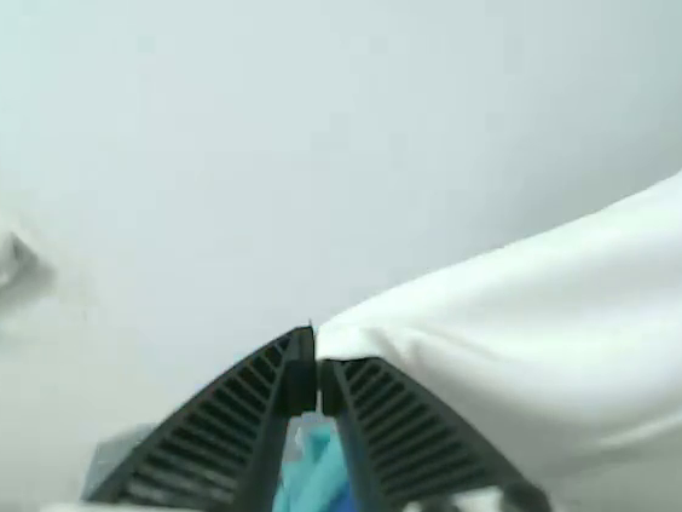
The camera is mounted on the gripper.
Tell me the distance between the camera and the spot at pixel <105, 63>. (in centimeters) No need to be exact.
44 cm.
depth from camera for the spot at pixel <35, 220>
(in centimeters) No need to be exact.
50 cm.
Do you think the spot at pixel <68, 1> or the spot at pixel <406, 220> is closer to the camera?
The spot at pixel <68, 1>.
